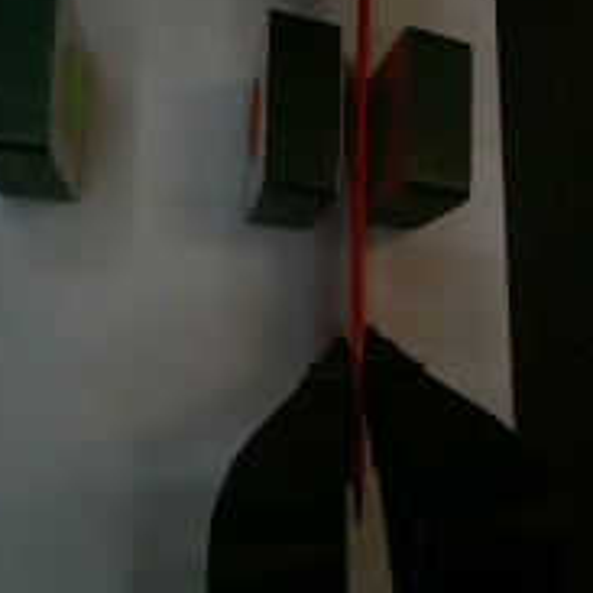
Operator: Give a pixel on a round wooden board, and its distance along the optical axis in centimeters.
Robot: I'd need a view that shows the round wooden board, and this one doesn't.
